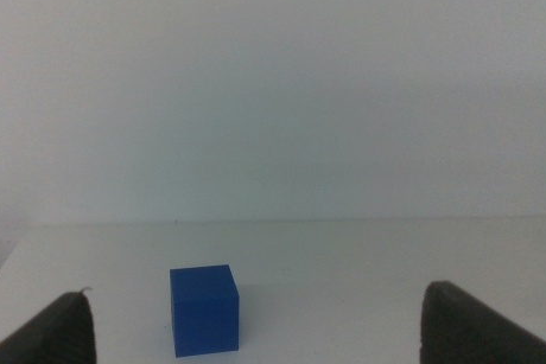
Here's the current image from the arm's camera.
Say whether the arm needs to shift left or right to align with the blue cube. -> Should be left.
Estimate how much forward motion is left before the fingertips come level with the blue cube. Measure in inches. -> That'd be 10.3 inches.
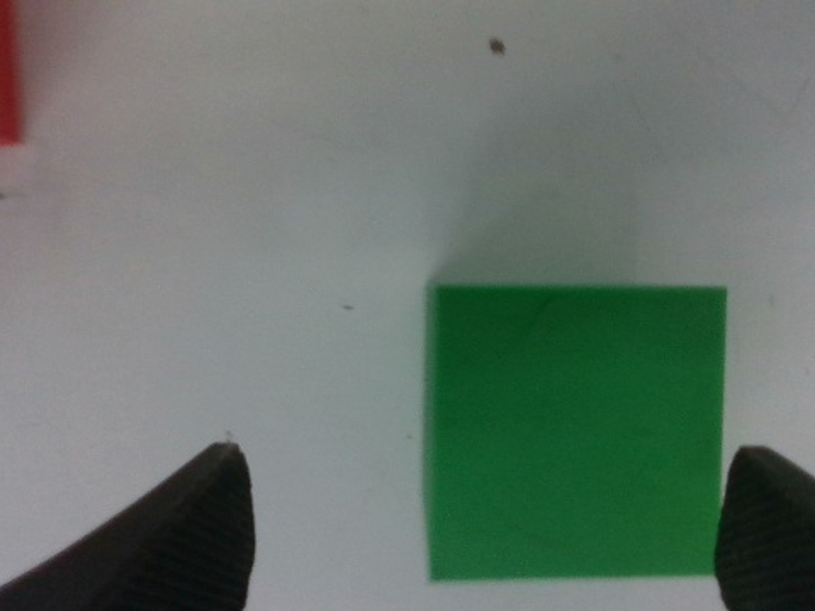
Say whether the arm needs to shift left or right to align with the green cube. -> Should be right.
Estimate how much forward motion is left before the fingertips come level with the green cube. Measure in inches. -> That'd be 1.2 inches.
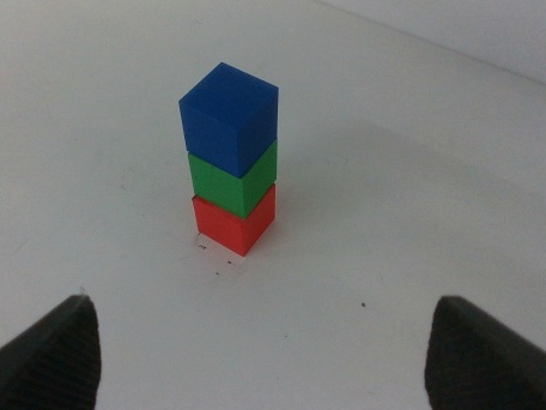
Say whether the arm needs to shift left or right to align with the blue cube located at (229,106). -> Should be left.
Estimate how much forward motion is left before the fingertips come level with the green cube located at (235,193). Measure in inches. -> That'd be 11.1 inches.
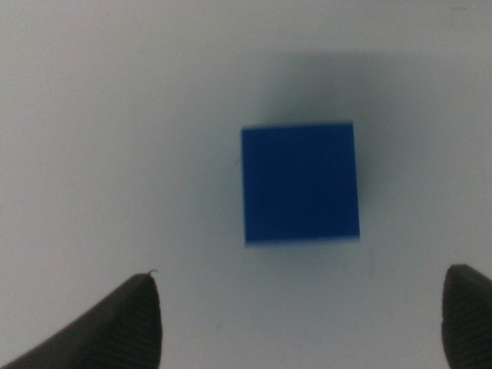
Estimate how much forward motion is left before the fingertips come level with the blue cube. Measure in inches. -> That'd be 3.6 inches.
